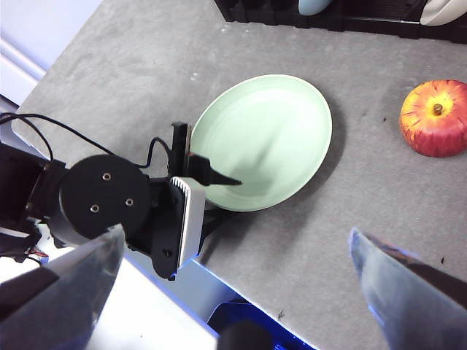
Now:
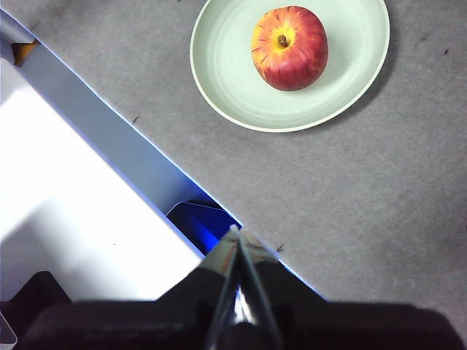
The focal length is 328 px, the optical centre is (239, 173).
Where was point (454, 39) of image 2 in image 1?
[389, 108]
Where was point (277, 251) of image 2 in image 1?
[278, 317]
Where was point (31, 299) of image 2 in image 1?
out of view
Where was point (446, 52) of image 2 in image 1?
[385, 119]
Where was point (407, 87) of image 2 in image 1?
[359, 153]
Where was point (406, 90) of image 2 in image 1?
[359, 155]
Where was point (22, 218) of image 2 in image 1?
hidden
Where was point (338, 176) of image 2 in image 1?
[319, 238]
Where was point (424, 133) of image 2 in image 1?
[382, 187]
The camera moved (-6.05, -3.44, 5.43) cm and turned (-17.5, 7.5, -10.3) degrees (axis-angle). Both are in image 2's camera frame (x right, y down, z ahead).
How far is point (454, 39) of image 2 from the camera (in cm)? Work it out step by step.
Match in image 1: (389, 108)
Lens distortion: small
Without the rotation = (389, 108) rotated by (17.5, -7.5, 10.3) degrees = (370, 28)
Shift in x = 370 - 454 = -84 px
Pixels from centre = 370 - 239 = 131 px
Depth = (focal length * move right - pixels from centre * move ahead) / shift = (328 * (-6.05) - 131 * 5.43) / (-84) = (-1984.4 - 711.33) / (-84) = -2695.73 / (-84) = 32.1 cm
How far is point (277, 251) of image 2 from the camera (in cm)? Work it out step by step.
Match in image 1: (278, 317)
Lens distortion: small
Without the rotation = (278, 317) rotated by (17.5, -7.5, 10.3) degrees = (218, 209)
Shift in x = 218 - 277 = -59 px
Pixels from centre = 218 - 239 = -21 px
Depth = (focal length * move right - pixels from centre * move ahead) / shift = (328 * (-6.05) - (-21) * 5.43) / (-59) = (-1984.4 - (-114.03)) / (-59) = -1870.37 / (-59) = 31.7 cm
